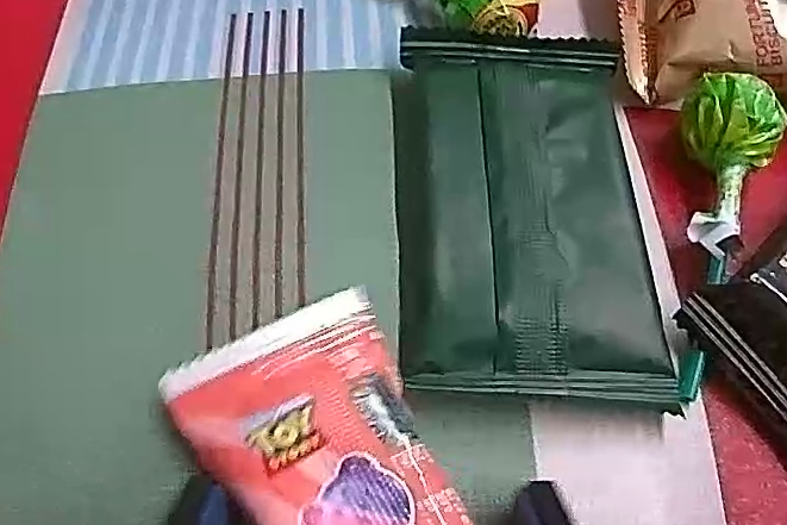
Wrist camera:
- With the photo rotated by one half turn, is the long pink Lotso lollipop packet near (294, 414) to the left or right of the green packet near (526, 291)?
1: right
2: left
- 1: right
- Which direction, right or left, would a camera pan that heads away from the green packet near (526, 291)?
1: right
2: left
- 2: left
